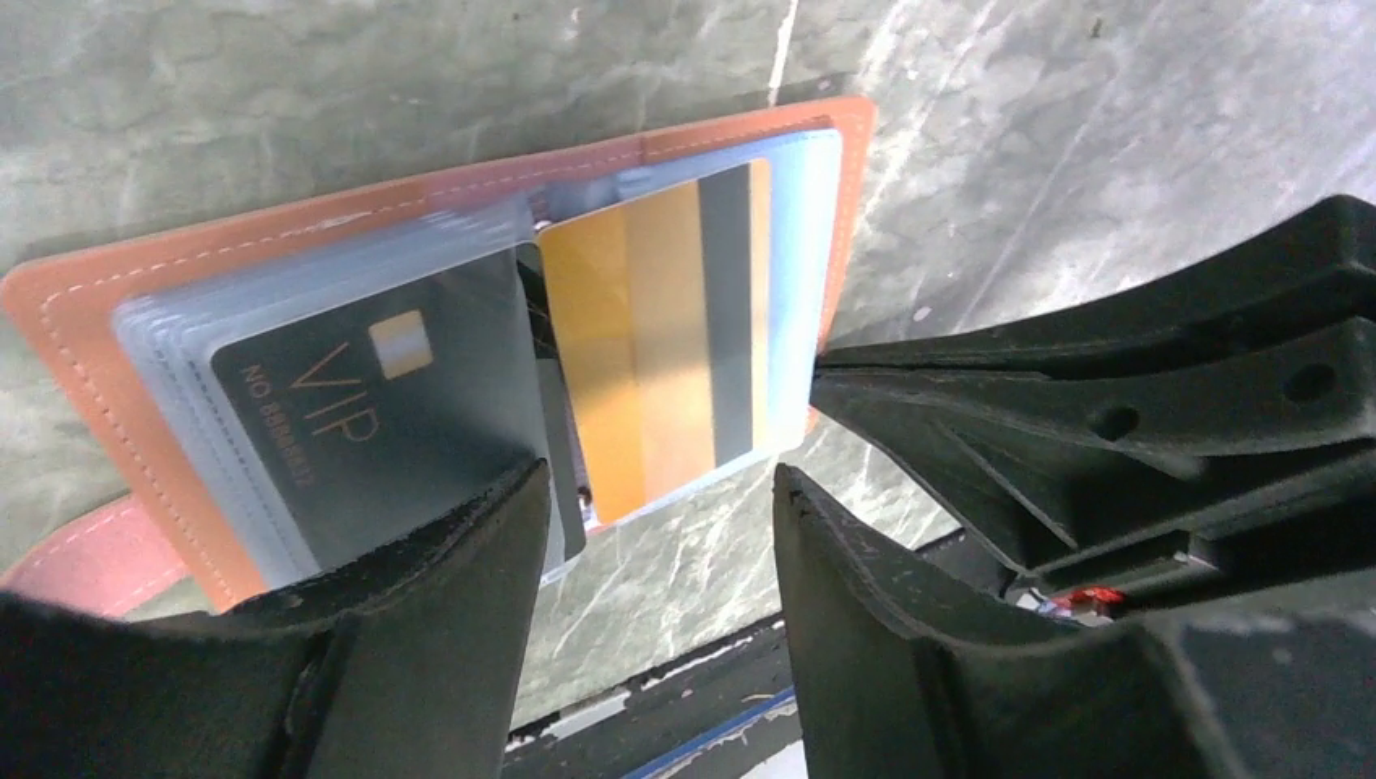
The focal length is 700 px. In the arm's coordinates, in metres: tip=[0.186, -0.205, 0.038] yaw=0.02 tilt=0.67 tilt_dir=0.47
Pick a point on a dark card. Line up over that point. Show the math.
Dark card: pixel (374, 414)
Going straight down, the gripper lands at: (610, 429)
Gap right in the picture: about -0.048 m
Gap up in the picture: about 0.030 m
Picture right, in the arm's axes = (cos(yaw), sin(yaw)) = (cos(0.02), sin(0.02)) = (1.000, 0.020)
Picture up, in the arm's axes = (-sin(yaw), cos(yaw)) = (-0.020, 1.000)
Move = gap right * picture right + gap up * picture up = -0.048 * (1.000, 0.020) + 0.030 * (-0.020, 1.000) = (-0.049, 0.029) m
New position = tip + move = (0.186, -0.205) + (-0.049, 0.029) = (0.137, -0.176) m
Length of the move = sqrt((-0.049)^2 + 0.029^2) = 0.057 m
Lined up to begin with (within 0.02 m)? 0.057 >= 0.02, so no
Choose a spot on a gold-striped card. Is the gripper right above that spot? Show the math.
Gold-striped card: pixel (674, 333)
Going straight down, the gripper lands at: (610, 429)
Gap right in the picture: about 0.018 m
Gap up in the picture: about 0.020 m
Picture right, in the arm's axes = (cos(yaw), sin(yaw)) = (cos(0.02), sin(0.02)) = (1.000, 0.020)
Picture up, in the arm's axes = (-sin(yaw), cos(yaw)) = (-0.020, 1.000)
Move = gap right * picture right + gap up * picture up = 0.018 * (1.000, 0.020) + 0.020 * (-0.020, 1.000) = (0.018, 0.020) m
New position = tip + move = (0.186, -0.205) + (0.018, 0.020) = (0.204, -0.185) m
Length of the move = sqrt(0.018^2 + 0.020^2) = 0.027 m
Lined up (within 0.02 m)? 0.027 >= 0.02, so no
